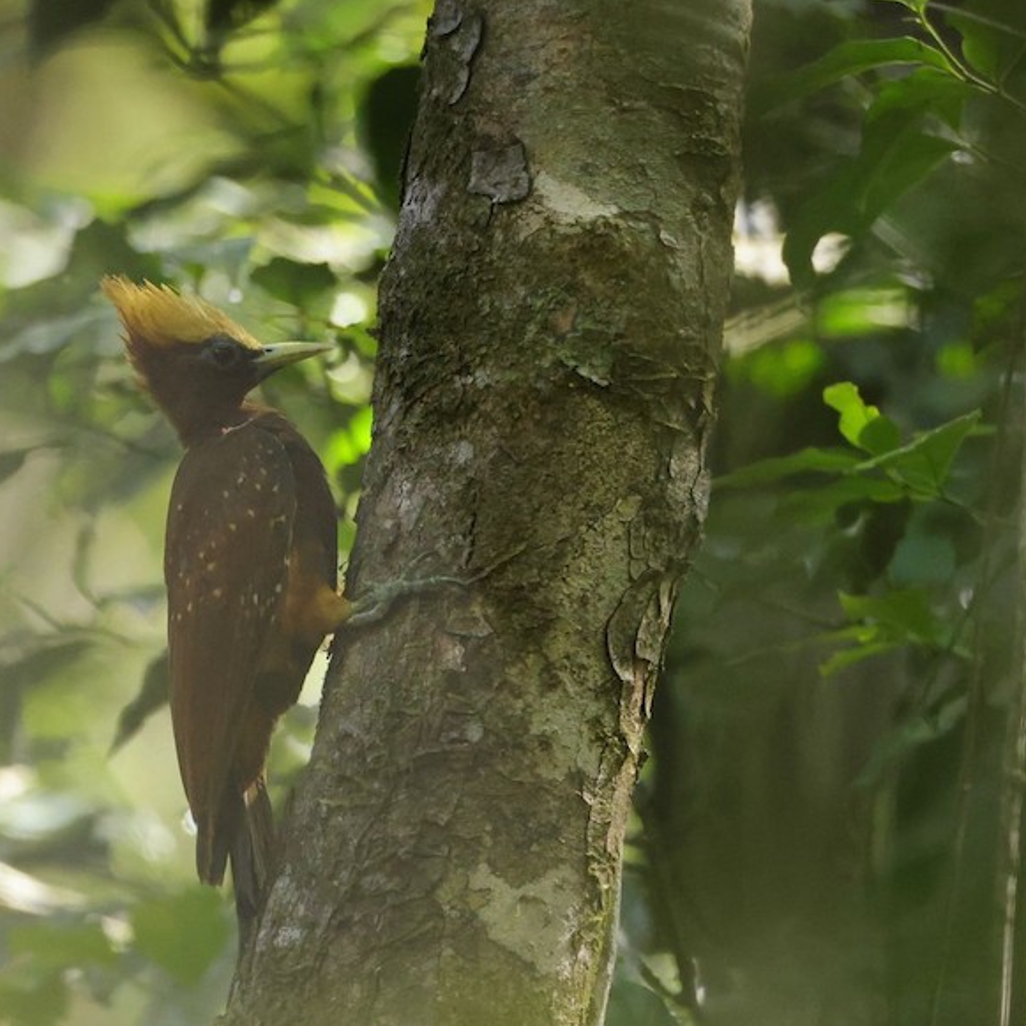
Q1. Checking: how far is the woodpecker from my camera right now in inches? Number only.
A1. 34.6

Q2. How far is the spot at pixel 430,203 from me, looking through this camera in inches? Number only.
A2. 26.4

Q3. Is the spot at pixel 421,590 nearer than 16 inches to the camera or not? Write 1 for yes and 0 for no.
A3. 0

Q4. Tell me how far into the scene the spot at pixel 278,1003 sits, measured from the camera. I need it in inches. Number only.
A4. 24.2

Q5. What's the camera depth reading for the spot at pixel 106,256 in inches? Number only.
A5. 36.6

